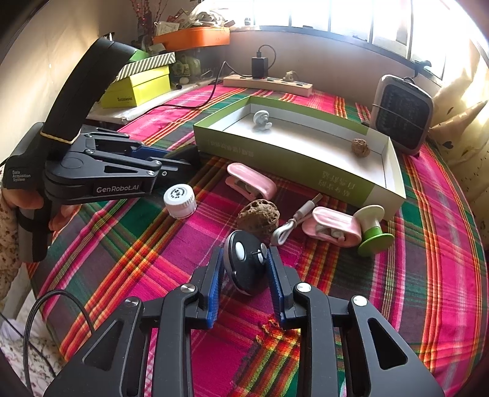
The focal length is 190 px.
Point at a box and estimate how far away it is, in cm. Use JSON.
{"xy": [134, 90], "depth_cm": 38.1}
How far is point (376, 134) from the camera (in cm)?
21.7
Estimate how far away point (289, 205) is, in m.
0.17
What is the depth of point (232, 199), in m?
0.18
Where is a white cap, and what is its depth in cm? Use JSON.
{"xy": [179, 197], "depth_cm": 15.2}
